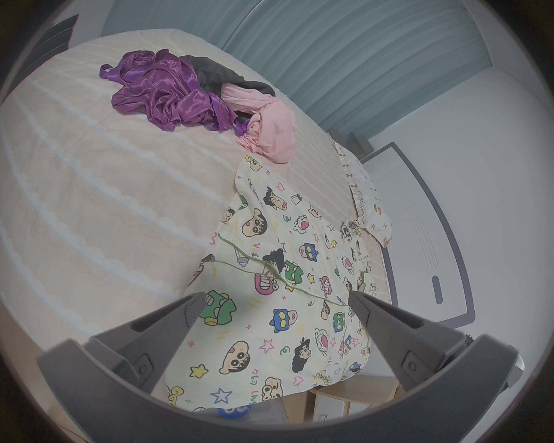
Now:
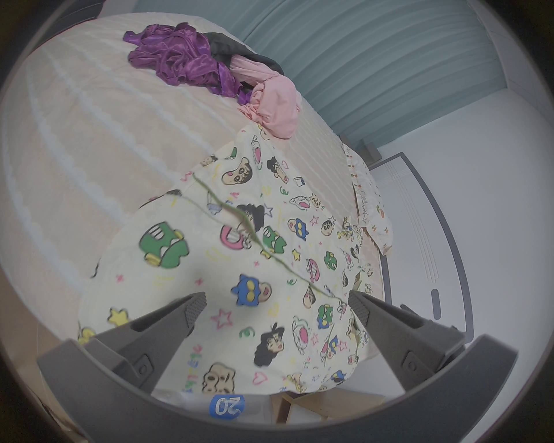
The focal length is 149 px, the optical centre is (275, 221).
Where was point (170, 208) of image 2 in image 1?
[213, 277]
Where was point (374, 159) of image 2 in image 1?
[366, 151]
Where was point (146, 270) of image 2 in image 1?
[208, 331]
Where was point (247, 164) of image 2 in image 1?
[260, 215]
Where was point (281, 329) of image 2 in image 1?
[308, 340]
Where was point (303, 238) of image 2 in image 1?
[314, 259]
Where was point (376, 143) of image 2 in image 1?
[366, 134]
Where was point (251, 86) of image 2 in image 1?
[246, 114]
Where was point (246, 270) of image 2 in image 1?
[277, 304]
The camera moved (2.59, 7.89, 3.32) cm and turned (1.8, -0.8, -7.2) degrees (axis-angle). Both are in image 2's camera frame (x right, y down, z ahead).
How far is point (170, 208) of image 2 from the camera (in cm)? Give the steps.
Match in image 1: (213, 277)
Lens distortion: too large to triangulate
Estimated depth ≈ 14.2 cm
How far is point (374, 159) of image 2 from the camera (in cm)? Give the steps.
Match in image 1: (366, 151)
Lens distortion: too large to triangulate
Estimated depth ≈ 123.3 cm
